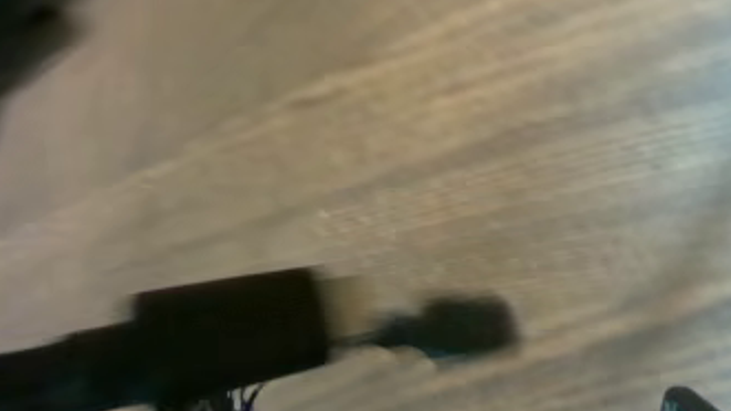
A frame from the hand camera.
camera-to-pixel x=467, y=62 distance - 0.377 m.
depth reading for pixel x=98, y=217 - 0.669 m.
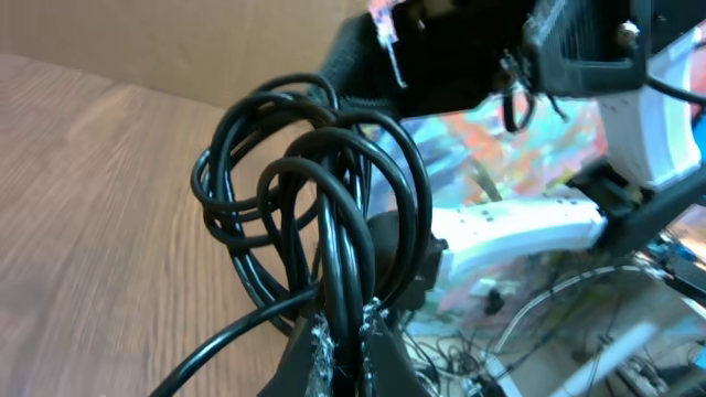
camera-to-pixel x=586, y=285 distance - 1.196 m.
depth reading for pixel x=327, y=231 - 0.093 m.
